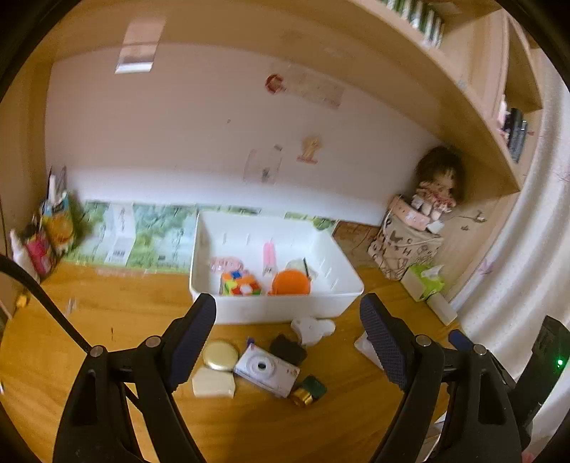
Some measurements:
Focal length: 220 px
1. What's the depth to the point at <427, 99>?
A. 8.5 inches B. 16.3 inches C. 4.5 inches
B. 16.3 inches
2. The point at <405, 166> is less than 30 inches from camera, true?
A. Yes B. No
A. Yes
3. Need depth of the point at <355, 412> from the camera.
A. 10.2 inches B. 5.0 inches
A. 10.2 inches
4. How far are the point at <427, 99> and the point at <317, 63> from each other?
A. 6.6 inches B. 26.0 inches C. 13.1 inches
C. 13.1 inches
